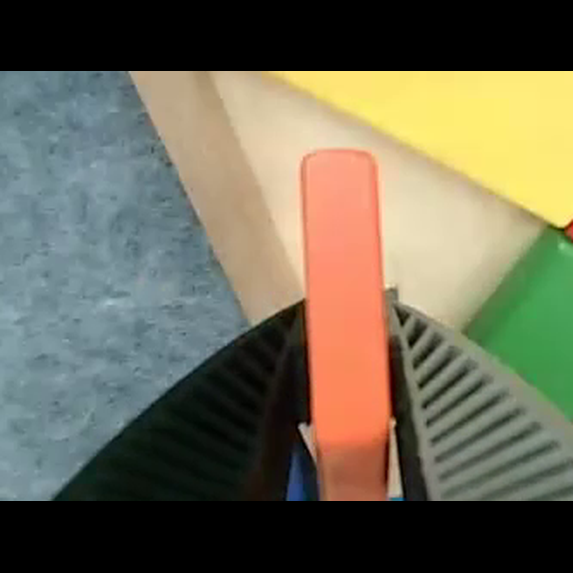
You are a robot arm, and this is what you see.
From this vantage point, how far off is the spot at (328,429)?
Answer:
Approximately 110 mm.
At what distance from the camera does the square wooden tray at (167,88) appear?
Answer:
Approximately 127 mm.
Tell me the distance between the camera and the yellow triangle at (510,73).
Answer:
Approximately 116 mm.
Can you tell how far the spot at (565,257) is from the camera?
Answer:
Approximately 134 mm.
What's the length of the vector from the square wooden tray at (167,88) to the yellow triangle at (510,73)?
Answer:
Approximately 55 mm.
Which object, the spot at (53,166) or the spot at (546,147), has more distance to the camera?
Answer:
The spot at (53,166).
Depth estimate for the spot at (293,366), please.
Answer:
Approximately 120 mm.
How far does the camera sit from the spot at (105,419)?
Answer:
Approximately 184 mm.
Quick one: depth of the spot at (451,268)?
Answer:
Approximately 148 mm.
